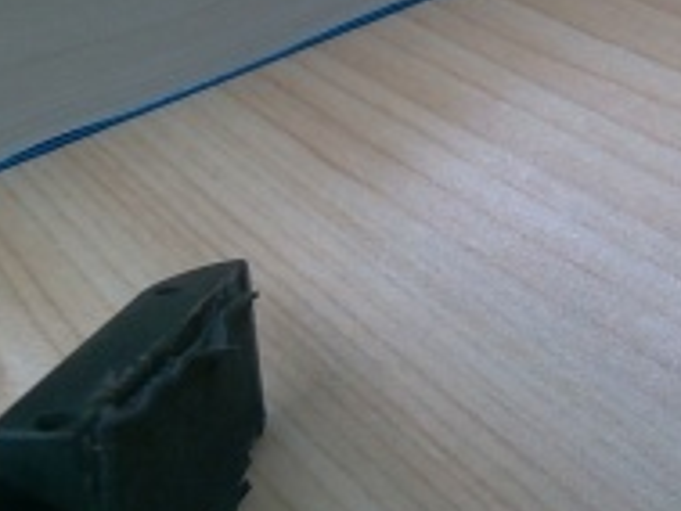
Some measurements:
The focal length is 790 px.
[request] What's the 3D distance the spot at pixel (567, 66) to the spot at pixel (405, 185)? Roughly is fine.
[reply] 0.04 meters.
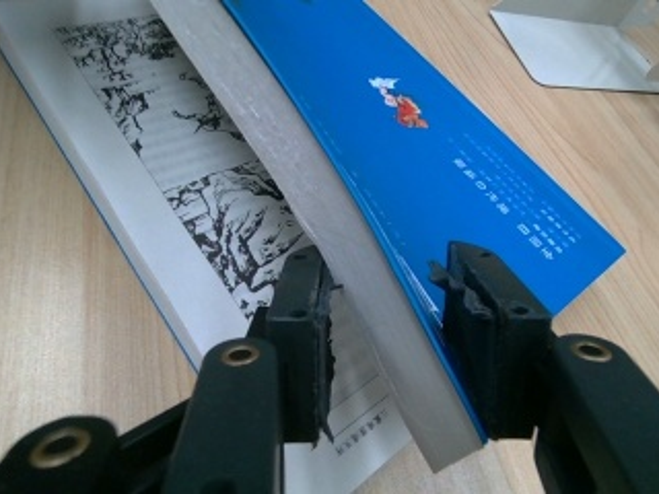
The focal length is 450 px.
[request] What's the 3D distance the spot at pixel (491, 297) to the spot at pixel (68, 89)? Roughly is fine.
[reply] 0.19 meters.
